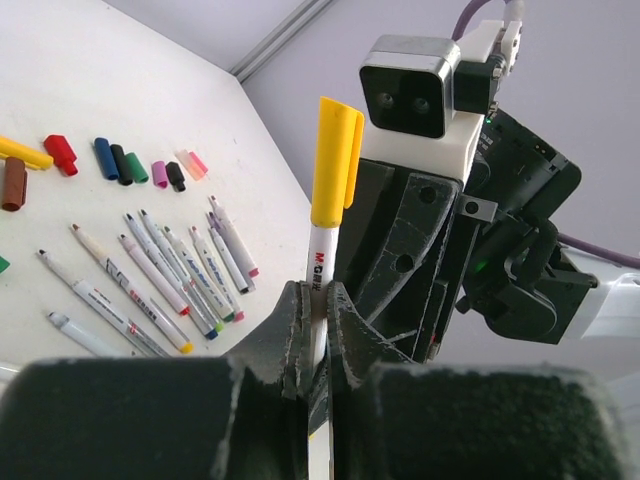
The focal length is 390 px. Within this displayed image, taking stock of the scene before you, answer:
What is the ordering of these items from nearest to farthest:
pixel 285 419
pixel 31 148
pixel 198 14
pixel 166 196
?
pixel 285 419 < pixel 31 148 < pixel 166 196 < pixel 198 14

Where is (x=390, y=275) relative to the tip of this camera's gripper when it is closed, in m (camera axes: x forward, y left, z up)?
(0.021, -0.030, 0.004)

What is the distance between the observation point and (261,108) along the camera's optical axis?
33.40 inches

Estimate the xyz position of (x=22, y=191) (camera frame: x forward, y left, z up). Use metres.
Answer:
(0.272, 0.209, 0.037)

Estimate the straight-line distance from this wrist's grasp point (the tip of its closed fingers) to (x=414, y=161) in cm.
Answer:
9.3

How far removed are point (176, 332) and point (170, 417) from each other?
0.309 m

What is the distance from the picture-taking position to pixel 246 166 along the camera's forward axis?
617 millimetres

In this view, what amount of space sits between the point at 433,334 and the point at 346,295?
93 mm

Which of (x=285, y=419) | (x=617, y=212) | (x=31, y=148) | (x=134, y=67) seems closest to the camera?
(x=285, y=419)

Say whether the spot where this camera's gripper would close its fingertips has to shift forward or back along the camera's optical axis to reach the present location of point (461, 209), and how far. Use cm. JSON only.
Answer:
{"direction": "forward", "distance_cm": 3.9}

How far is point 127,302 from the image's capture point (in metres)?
0.302

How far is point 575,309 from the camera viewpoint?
0.887 feet

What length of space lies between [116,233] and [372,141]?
9.41 inches

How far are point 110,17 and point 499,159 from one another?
0.550 metres

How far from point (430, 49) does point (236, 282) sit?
0.318 metres

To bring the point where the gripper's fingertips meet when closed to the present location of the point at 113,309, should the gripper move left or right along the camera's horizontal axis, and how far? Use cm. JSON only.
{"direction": "left", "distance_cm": 14.8}

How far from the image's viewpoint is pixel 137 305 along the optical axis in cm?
30.8

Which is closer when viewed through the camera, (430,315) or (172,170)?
(430,315)

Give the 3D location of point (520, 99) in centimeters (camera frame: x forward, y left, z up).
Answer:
(64.6, -33.2, 24.0)

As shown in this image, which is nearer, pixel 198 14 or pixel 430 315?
pixel 430 315

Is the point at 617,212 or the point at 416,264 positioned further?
the point at 617,212

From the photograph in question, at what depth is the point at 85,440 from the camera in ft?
0.099

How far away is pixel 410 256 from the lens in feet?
0.565

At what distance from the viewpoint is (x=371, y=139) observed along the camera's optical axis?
210mm

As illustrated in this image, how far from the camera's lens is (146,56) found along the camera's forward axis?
1.785ft

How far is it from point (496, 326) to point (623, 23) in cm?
60.2

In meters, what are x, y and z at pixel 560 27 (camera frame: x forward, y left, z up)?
(0.620, -0.384, 0.346)
